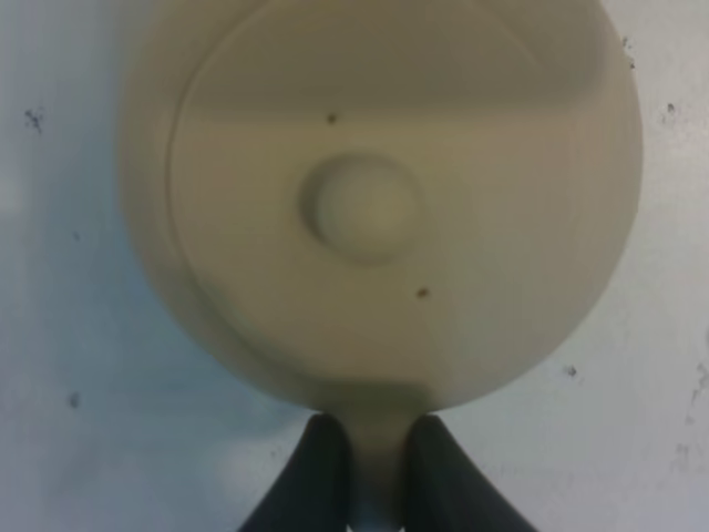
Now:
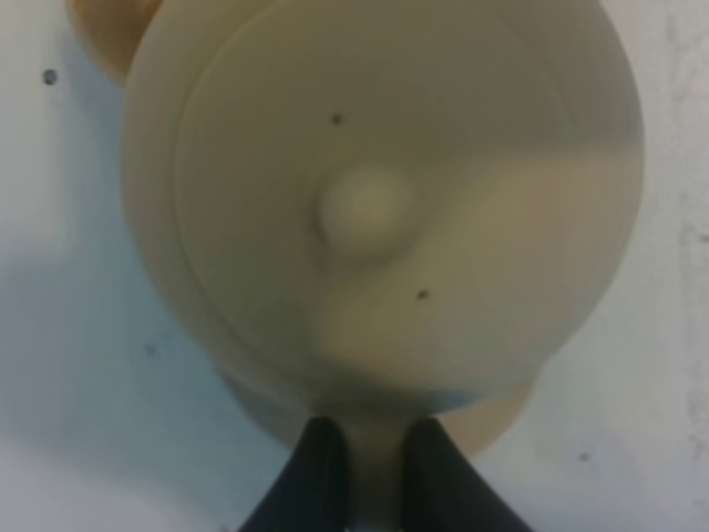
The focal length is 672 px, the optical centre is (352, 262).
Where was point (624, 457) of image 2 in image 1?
[610, 396]
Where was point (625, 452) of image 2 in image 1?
[613, 391]
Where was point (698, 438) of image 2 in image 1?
[697, 386]
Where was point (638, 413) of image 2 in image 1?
[642, 345]
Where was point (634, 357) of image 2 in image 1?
[658, 273]
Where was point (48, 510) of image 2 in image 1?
out of view
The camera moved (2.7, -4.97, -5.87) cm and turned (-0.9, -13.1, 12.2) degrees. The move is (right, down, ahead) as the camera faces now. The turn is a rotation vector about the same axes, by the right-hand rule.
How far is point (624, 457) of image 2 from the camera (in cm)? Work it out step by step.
Same point in image 1: (610, 396)
Lens distortion: small
Without the rotation = (610, 396) rotated by (0.9, 13.1, -12.2) degrees = (831, 319)
Disparity in x = 831 - 624 = 207 px
Pixels from centre = 831 - 352 = 479 px
Depth = (focal length * move right - pixels from centre * move ahead) / disparity = (672 * 2.7 - 479 * (-5.87)) / 207 = (1814.4 - (-2811.73)) / 207 = 4626.13 / 207 = 22.3 cm
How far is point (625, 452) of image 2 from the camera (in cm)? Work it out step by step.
Same point in image 1: (613, 391)
Lens distortion: small
Without the rotation = (613, 391) rotated by (0.9, 13.1, -12.2) degrees = (833, 313)
Disparity in x = 833 - 625 = 208 px
Pixels from centre = 833 - 352 = 481 px
Depth = (focal length * move right - pixels from centre * move ahead) / disparity = (672 * 2.7 - 481 * (-5.87)) / 208 = (1814.4 - (-2823.47)) / 208 = 4637.87 / 208 = 22.3 cm
